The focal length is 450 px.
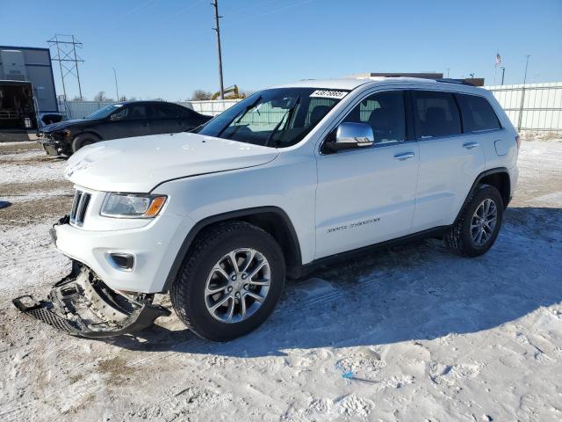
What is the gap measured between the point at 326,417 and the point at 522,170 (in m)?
10.4

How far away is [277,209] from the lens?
3.21 meters

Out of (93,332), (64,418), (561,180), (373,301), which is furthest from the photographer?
(561,180)

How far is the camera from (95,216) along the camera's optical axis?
9.53 ft

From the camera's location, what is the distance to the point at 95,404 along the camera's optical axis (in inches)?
102

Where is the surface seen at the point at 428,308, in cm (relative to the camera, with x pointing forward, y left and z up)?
(377, -124, -82)

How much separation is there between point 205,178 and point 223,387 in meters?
1.31

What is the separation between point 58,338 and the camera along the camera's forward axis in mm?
3307

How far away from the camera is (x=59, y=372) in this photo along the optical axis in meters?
2.90

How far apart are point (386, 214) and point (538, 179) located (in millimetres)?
7489

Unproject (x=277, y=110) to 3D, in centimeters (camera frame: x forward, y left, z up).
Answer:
(402, 4, 90)

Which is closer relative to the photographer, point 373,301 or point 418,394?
point 418,394

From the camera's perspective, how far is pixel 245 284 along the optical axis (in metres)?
3.22

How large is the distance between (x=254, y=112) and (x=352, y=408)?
8.90 feet

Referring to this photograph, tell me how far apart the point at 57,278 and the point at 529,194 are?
7784 mm

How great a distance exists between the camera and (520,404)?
2604 mm

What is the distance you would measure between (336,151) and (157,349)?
78.1 inches

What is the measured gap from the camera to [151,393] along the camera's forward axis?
2.71 metres

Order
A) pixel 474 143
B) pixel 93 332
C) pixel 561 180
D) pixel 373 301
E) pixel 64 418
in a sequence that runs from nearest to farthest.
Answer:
pixel 64 418
pixel 93 332
pixel 373 301
pixel 474 143
pixel 561 180

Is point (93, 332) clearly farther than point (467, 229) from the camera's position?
No

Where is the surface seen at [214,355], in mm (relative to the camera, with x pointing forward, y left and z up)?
(3088, 457, -996)

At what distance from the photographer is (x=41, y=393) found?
2.70 m
